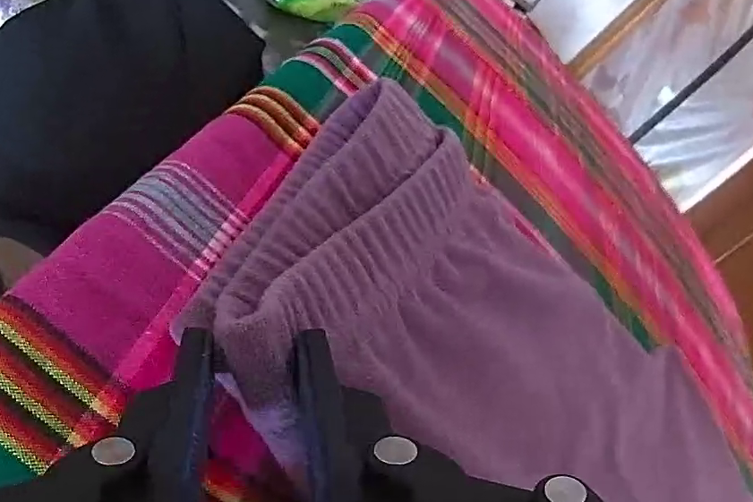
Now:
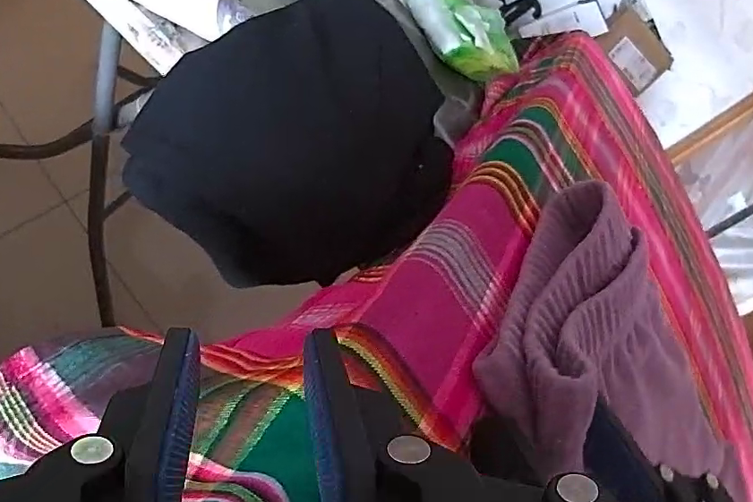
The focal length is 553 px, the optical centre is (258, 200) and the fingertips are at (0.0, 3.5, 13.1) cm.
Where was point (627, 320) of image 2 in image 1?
[430, 237]
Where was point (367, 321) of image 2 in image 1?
[18, 293]
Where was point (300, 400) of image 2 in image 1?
out of view
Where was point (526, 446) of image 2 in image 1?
[245, 410]
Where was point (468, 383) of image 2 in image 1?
[167, 345]
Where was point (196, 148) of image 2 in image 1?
out of view
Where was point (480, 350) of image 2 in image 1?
[185, 303]
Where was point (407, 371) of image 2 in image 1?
[67, 343]
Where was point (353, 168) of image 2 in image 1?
[153, 135]
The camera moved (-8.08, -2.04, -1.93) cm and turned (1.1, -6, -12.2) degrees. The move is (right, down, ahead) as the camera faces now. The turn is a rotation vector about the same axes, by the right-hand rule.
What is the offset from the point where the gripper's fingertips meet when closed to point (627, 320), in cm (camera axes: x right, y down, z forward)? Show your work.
Match in image 1: (430, 237)
Lens distortion: too large to triangulate
Depth by eye ≈ 18.6 cm
Right of the camera ≈ 15.1 cm
Down from the camera ≈ 4.9 cm
Offset = (right, down, depth) - fingertips = (15.1, 4.9, 18.6) - (0.0, 3.5, 13.1) = (15.1, 1.4, 5.5) cm
If I closed now, would that point be between the fingertips? no
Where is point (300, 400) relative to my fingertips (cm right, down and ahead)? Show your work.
Match in image 1: out of view, so can't triangulate
Depth by eye ≈ 12.9 cm
Right of the camera ≈ 1.0 cm
Down from the camera ≈ 4.9 cm
Offset = (right, down, depth) - fingertips = (1.0, 4.9, 12.9) - (0.0, 3.5, 13.1) = (1.0, 1.4, -0.2) cm
If I closed now, would that point be between the fingertips? maybe
